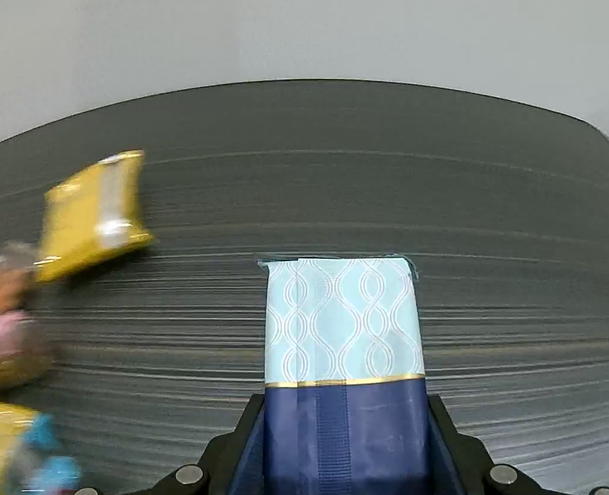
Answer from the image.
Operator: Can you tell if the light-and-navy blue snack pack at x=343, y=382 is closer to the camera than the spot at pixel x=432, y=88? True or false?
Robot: true
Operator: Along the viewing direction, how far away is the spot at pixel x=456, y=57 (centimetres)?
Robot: approximately 31.5 centimetres
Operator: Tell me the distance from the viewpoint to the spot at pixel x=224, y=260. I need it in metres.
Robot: approximately 0.185 metres
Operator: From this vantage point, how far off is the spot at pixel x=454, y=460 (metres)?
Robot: approximately 0.072 metres
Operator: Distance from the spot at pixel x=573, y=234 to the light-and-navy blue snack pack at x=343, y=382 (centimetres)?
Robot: approximately 19.3 centimetres
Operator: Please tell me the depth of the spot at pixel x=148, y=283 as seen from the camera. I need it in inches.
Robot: approximately 7.0 inches
